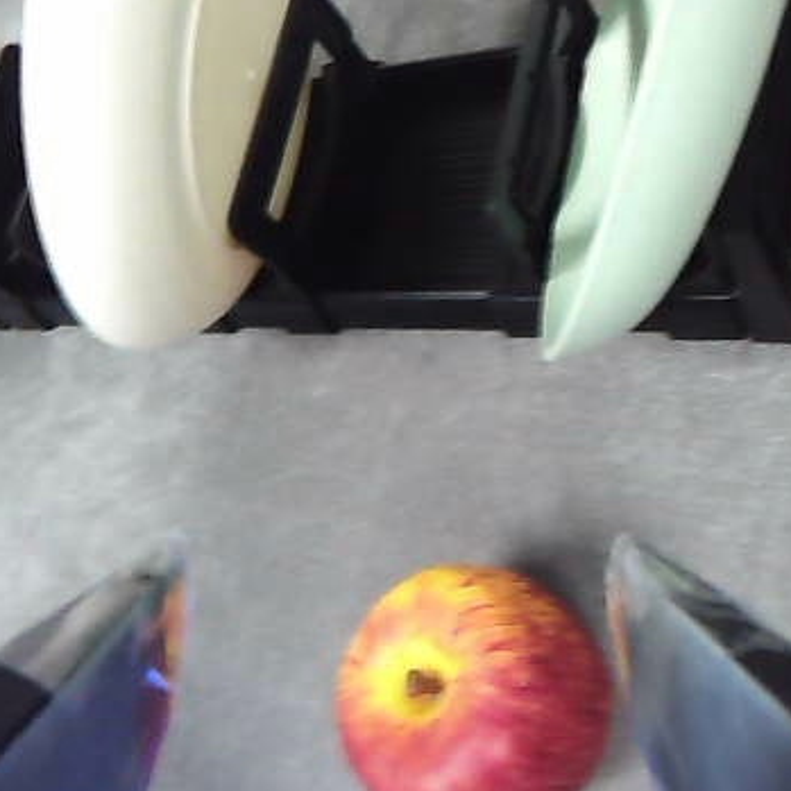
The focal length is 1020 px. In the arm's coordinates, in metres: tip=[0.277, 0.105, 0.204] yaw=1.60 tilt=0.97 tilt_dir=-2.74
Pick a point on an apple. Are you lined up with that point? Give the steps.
Apple: at (472, 696)
Going straight down, the gripper lands at: (722, 767)
Offset right in the image ~ -0.047 m
Offset up in the image ~ 0.010 m
Image right, in the arm's axes = (cos(yaw), sin(yaw)) = (cos(1.60), sin(1.60)) = (-0.029, 1.000)
Image up, in the arm's axes = (-sin(yaw), cos(yaw)) = (-1.000, -0.029)
Move = offset right * image right + offset up * image up = -0.047 * (-0.029, 1.000) + 0.010 * (-1.000, -0.029) = (-0.009, -0.047) m
Target = tip + move = (0.277, 0.105) + (-0.009, -0.047) = (0.268, 0.058) m
Distance to move = sqrt((-0.009)**2 + (-0.047)**2) = 0.048 m
Lined up (within 0.02 m)? 0.048 >= 0.02, so no
